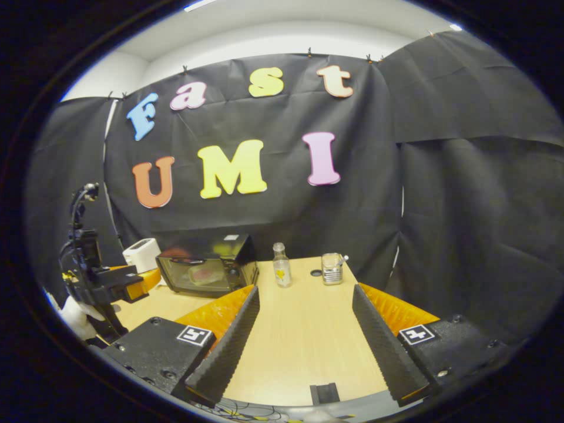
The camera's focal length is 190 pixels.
Query: Is the separation between the spot at 210,92 and the camera under 30 cm? True or false?
Result: false
Query: From the camera, how far is the spot at 354,134 in cm?
Result: 86.8 cm
Query: please estimate depth for the spot at 443,247
Report lengths in cm.
Result: 57.7 cm
